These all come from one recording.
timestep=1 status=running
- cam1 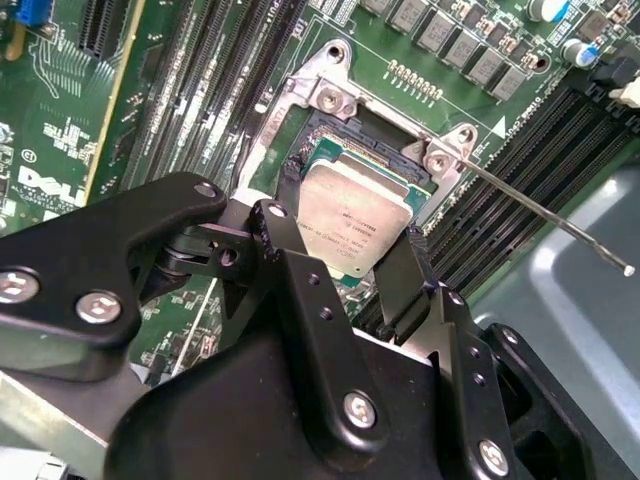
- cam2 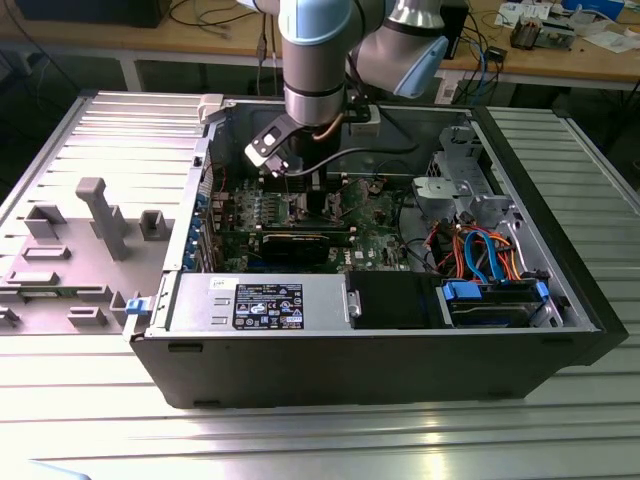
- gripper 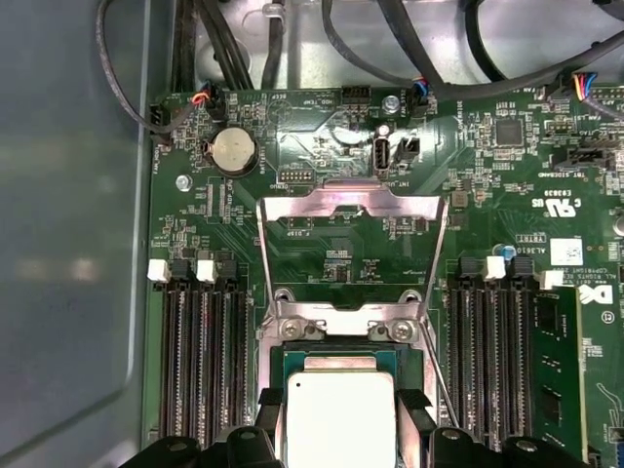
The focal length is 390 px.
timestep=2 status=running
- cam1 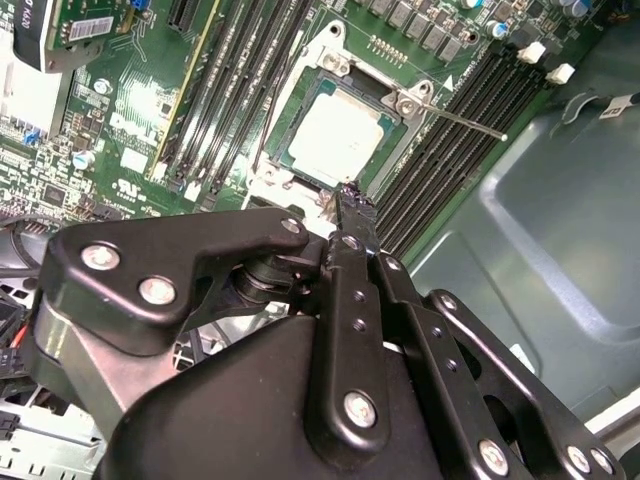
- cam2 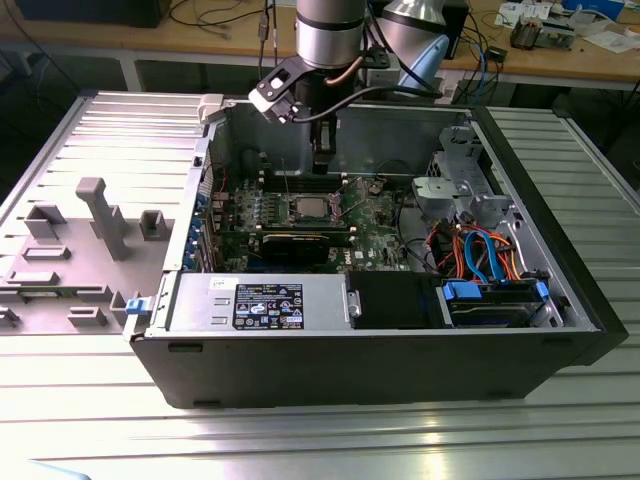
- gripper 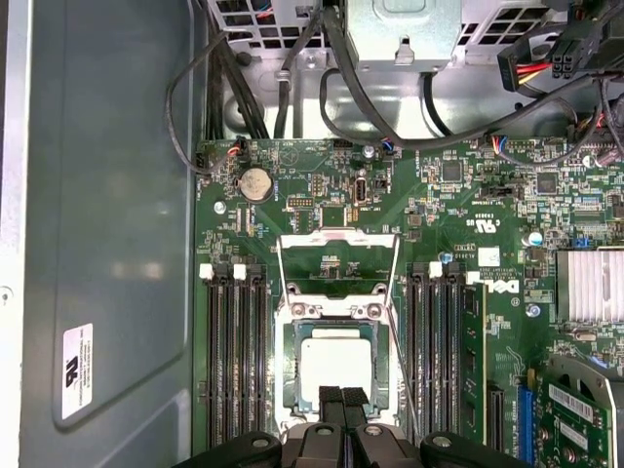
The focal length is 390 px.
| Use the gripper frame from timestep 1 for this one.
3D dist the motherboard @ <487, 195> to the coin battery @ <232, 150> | 11.4 cm |
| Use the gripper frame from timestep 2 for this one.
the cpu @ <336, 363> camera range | 23.1 cm |
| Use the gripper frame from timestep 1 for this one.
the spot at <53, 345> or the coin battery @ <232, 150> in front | The spot at <53, 345> |
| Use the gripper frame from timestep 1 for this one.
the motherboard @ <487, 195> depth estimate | 16.8 cm |
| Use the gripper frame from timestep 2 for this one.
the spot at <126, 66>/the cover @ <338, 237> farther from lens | The cover @ <338, 237> |
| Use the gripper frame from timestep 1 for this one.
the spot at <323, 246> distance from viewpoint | 17.1 cm |
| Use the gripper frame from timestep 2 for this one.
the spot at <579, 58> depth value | 15.6 cm |
